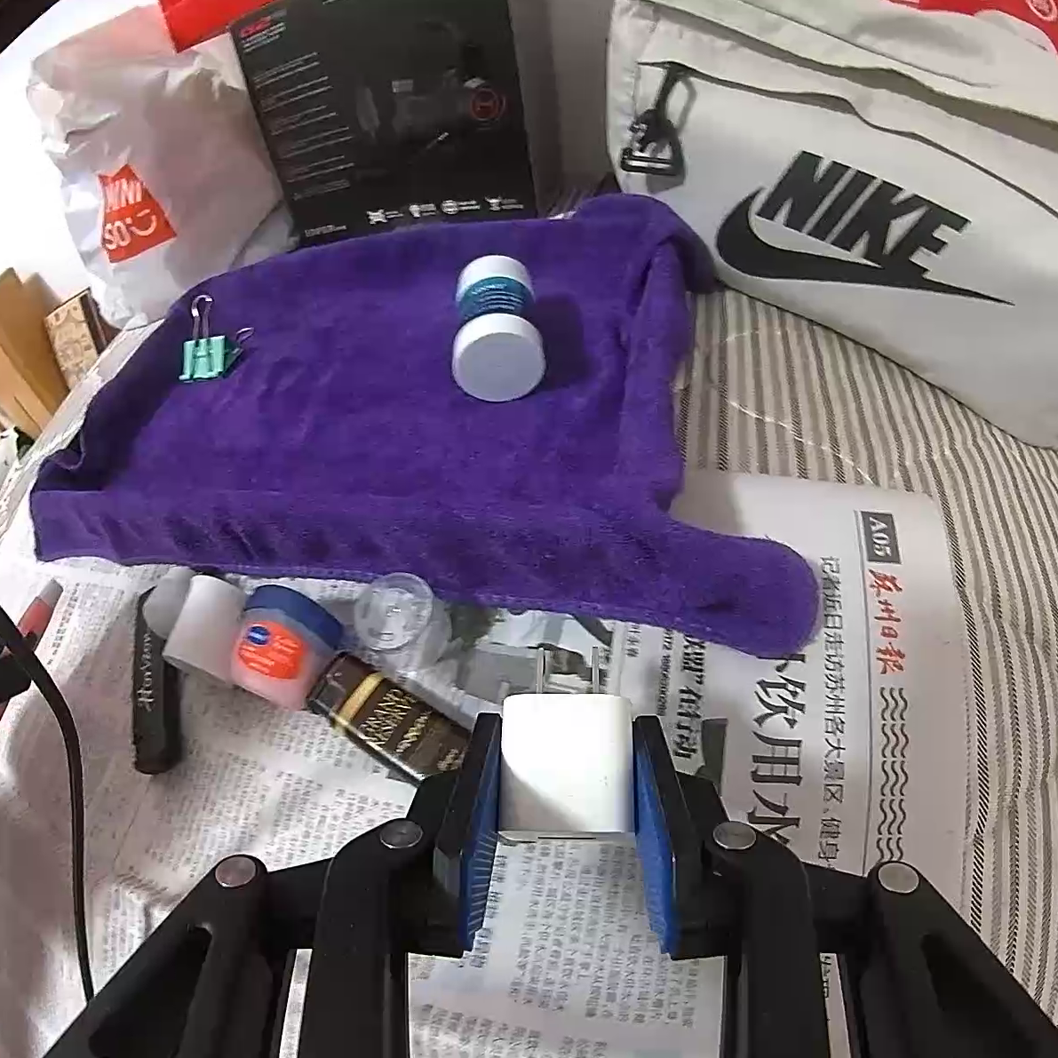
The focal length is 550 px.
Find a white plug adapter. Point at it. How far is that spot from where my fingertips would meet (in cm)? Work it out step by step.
Where the fingertips would meet: pixel (573, 742), depth ≈ 12.9 cm
White plug adapter: pixel (566, 760), depth ≈ 10.0 cm
Forward = object depth - fingertip depth = 10.0 - 12.9 = -2.9 cm
Right of the fingertips ≈ -0.2 cm
Down from the fingertips ≈ -0.5 cm
Straight-line distance = √(forward² + right² + down²) = √((-2.9)² + (-0.2)² + (-0.5)²) = 2.9 cm
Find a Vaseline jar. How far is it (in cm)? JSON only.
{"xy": [281, 644], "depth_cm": 15.4}
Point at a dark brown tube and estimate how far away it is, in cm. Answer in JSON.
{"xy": [397, 729], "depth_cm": 14.8}
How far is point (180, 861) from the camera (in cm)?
13.4
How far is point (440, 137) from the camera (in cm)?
27.2
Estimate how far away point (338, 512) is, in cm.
15.4
